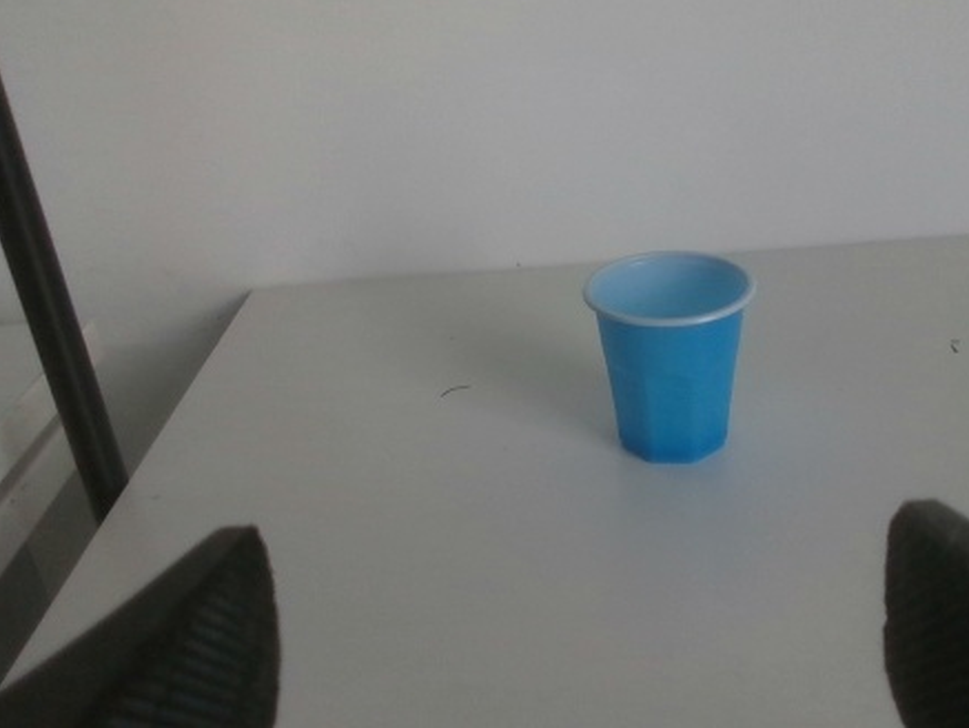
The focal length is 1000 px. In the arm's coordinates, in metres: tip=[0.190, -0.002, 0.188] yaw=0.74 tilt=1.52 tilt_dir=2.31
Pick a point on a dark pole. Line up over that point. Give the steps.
Dark pole: at (12, 218)
Where the gripper would land: below the picture
Error right in the picture ~ -0.220 m
Error up in the picture ~ 0.286 m
Picture right, in the arm's axes = (cos(yaw), sin(yaw)) = (cos(0.74), sin(0.74)) = (0.738, 0.674)
Picture up, in the arm's axes = (-sin(yaw), cos(yaw)) = (-0.674, 0.738)
Move = error right * picture right + error up * picture up = -0.220 * (0.738, 0.674) + 0.286 * (-0.674, 0.738) = (-0.355, 0.063) m
Goal = tip + move = (0.190, -0.002) + (-0.355, 0.063) = (-0.165, 0.061) m
Distance to move = sqrt((-0.355)**2 + 0.063**2) = 0.361 m
Lined up already (within 0.02 m)? 0.361 >= 0.02, so no
